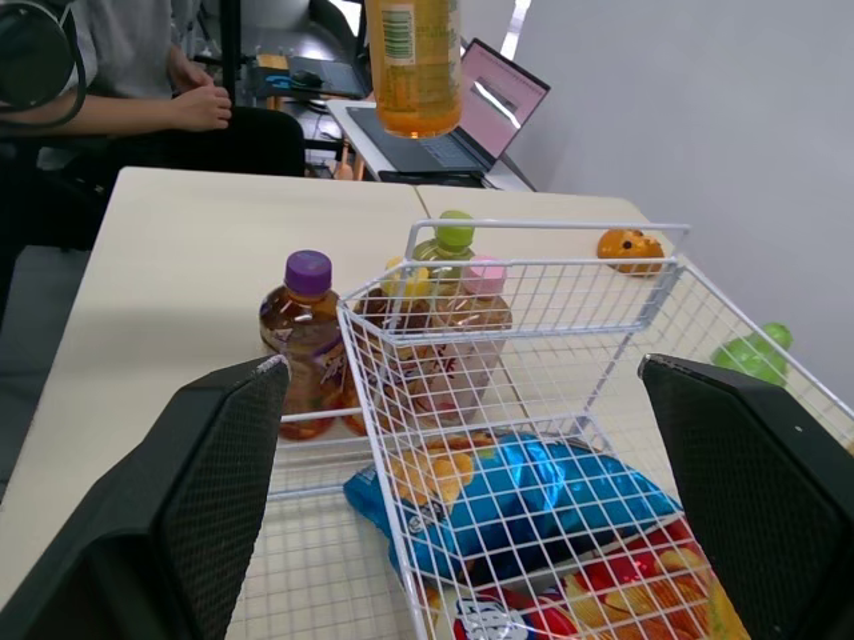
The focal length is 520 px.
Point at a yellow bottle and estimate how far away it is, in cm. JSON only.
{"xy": [414, 32], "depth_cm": 27.0}
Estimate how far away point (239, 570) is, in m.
0.08
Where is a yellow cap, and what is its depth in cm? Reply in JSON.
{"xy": [392, 287], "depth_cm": 28.4}
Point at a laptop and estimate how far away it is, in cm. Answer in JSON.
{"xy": [502, 94], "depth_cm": 108.8}
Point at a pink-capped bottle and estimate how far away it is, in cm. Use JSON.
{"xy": [470, 306], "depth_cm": 35.8}
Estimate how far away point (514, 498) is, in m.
0.28
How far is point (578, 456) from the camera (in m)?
0.31
